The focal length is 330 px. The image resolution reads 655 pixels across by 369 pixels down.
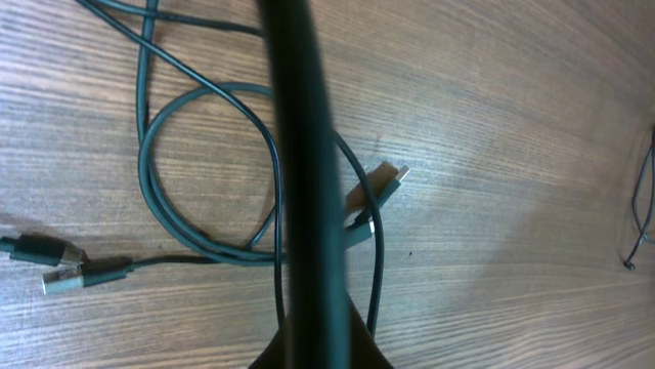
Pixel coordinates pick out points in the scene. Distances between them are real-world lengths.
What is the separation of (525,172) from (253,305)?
261mm

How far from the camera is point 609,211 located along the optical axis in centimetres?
40.1

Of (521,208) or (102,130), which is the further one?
(521,208)

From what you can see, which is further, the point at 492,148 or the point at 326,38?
the point at 492,148

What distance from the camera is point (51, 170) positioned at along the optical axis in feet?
0.454

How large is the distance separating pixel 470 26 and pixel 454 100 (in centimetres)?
5.4

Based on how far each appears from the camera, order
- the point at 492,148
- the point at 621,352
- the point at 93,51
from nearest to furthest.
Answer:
the point at 93,51, the point at 492,148, the point at 621,352

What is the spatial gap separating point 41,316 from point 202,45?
142mm

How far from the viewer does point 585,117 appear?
334 mm

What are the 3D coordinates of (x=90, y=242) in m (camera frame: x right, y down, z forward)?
(-0.108, 0.026, 0.150)

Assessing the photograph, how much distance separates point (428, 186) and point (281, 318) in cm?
13.7

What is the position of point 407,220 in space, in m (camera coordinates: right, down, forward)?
(0.058, 0.026, 0.242)

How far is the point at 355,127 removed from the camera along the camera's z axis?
8.11 inches

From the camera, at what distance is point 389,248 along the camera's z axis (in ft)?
0.780

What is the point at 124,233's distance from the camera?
156 mm

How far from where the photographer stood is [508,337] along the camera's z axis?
13.42 inches

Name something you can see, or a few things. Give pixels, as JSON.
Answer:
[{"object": "dark bar", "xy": [305, 154]}]

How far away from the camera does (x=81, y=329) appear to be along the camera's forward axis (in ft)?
0.507
